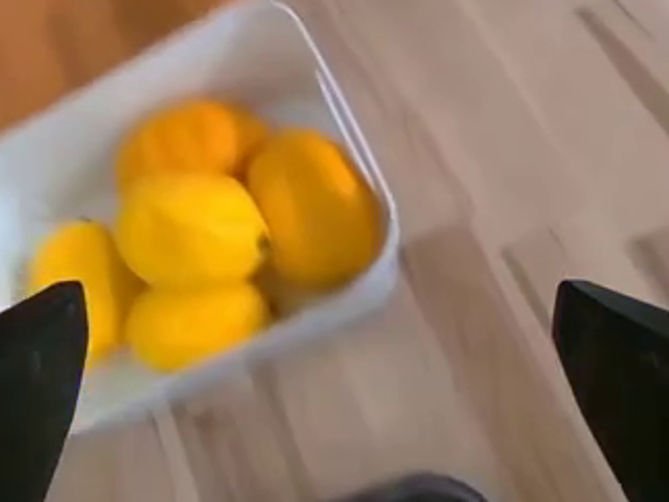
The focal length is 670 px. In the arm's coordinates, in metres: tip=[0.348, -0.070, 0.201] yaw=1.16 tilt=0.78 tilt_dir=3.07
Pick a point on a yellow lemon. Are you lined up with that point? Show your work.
Yellow lemon: pixel (186, 325)
Where the gripper would land if lowered straight down: (446, 400)
Gap right in the image ≈ -0.102 m
Gap up in the image ≈ 0.029 m
Image right, in the arm's axes = (cos(yaw), sin(yaw)) = (cos(1.16), sin(1.16)) = (0.399, 0.917)
Image up, in the arm's axes = (-sin(yaw), cos(yaw)) = (-0.917, 0.399)
Move = gap right * image right + gap up * image up = -0.102 * (0.399, 0.917) + 0.029 * (-0.917, 0.399) = (-0.067, -0.082) m
Goal = tip + move = (0.348, -0.070) + (-0.067, -0.082) = (0.281, -0.152) m
Distance to move = sqrt((-0.067)^2 + (-0.082)^2) = 0.106 m
Lined up (within 0.02 m)? 0.106 >= 0.02, so no
